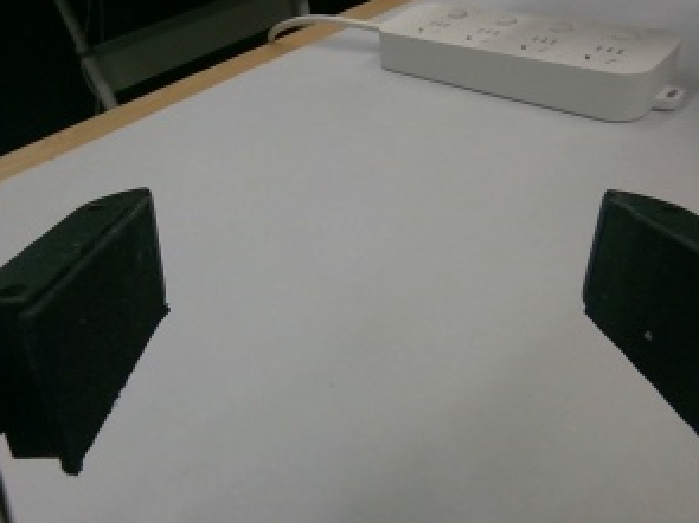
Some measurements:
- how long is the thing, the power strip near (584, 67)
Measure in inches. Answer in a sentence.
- The longest visible dimension of the power strip near (584, 67) is 7.7in.
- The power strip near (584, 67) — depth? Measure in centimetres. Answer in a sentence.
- The estimated depth of the power strip near (584, 67) from the camera is 29.9cm.
